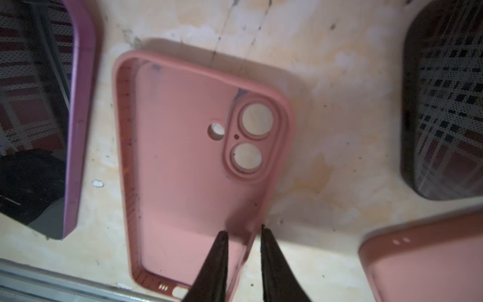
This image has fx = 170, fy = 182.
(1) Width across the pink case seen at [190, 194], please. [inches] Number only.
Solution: 3.1
